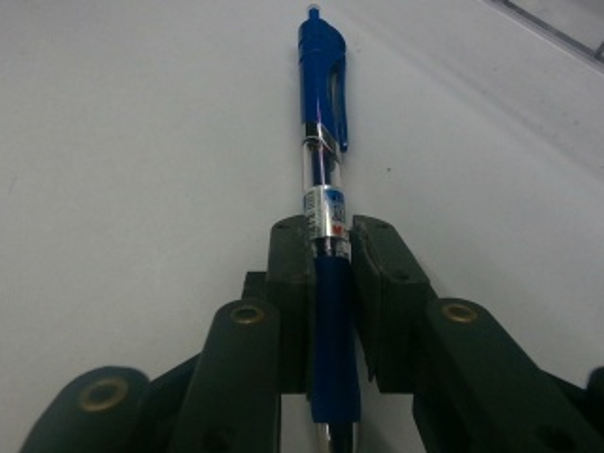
I'd like the distance from the camera to the spot at pixel column 55, row 244.
=> 0.124 m
How far is the blue pen from where the picture was taken?
=> 0.107 m
